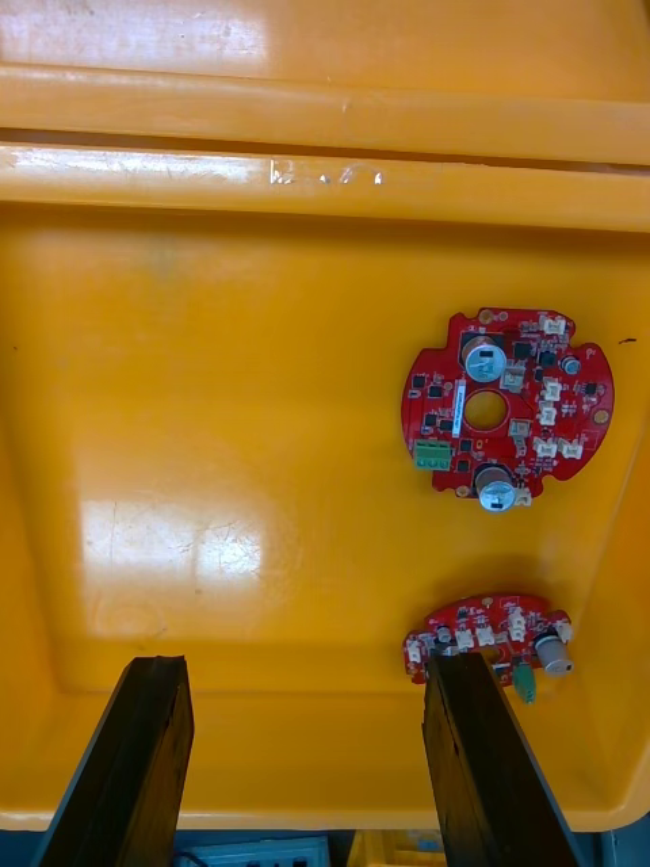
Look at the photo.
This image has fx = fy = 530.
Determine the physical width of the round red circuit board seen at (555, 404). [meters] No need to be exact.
0.09 m

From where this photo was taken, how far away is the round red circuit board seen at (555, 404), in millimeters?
232 mm

